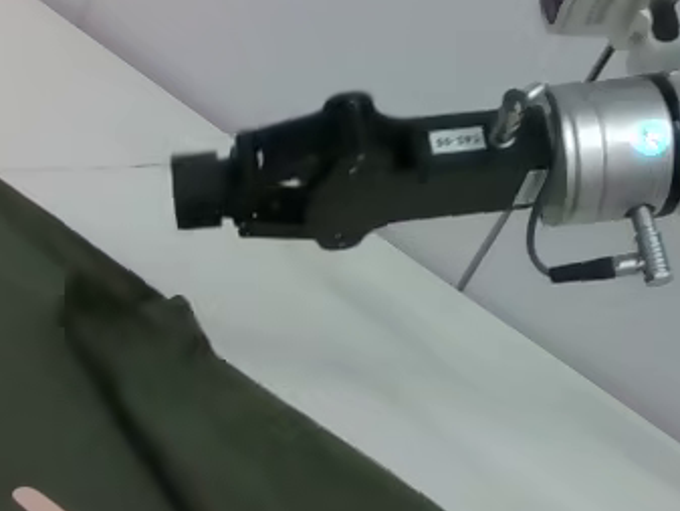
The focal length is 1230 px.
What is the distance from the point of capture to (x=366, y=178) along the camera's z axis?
0.496 meters

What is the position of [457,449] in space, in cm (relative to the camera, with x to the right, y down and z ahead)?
(6.0, 10.0, 62.9)

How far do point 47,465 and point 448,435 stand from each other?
266 mm

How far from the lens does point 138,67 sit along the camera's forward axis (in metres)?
0.975

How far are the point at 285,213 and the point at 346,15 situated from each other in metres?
0.416

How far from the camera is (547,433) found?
71.9 cm

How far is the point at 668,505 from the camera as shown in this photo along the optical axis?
0.714 metres

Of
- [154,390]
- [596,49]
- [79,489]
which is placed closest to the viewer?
[79,489]

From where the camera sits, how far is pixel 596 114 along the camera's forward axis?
19.61 inches

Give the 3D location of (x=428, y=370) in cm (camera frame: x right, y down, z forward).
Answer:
(5.1, 6.7, 71.1)

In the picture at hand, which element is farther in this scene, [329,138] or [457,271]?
[457,271]

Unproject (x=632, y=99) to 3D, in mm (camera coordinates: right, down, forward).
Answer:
(117, -62, 502)

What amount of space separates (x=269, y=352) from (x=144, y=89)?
377 mm

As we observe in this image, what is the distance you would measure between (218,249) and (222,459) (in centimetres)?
23.6

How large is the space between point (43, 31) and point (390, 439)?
0.491 m

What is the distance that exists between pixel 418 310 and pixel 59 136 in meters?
0.252

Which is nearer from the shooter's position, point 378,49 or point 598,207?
point 598,207

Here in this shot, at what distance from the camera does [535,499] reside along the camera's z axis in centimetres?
62.3

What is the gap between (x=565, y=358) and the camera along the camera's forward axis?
2.838 feet

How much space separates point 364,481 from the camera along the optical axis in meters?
0.526

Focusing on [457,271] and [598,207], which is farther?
[457,271]

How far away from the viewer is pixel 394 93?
0.893m

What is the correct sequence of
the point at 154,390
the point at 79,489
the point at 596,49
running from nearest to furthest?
the point at 79,489 → the point at 154,390 → the point at 596,49
